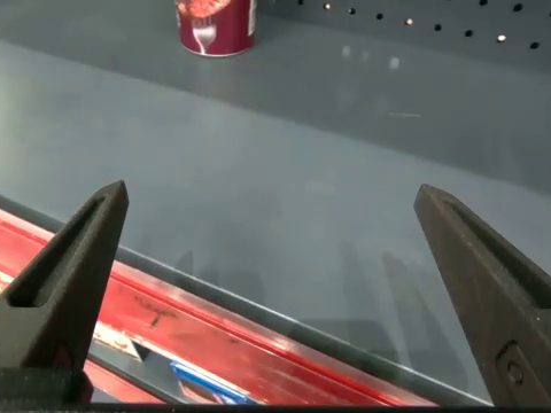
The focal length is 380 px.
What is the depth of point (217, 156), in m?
0.282
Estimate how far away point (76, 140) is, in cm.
29.1
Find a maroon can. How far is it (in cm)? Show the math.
Location: (215, 21)
Edges: (179, 28), (254, 28)
Size in pixels = 254 - 179 = 75 px
True size: about 7.5 cm
Depth = focal length * true size / size in pixels = 380 * 7.5 / 75 = 38.0 cm
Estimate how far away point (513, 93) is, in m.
0.352
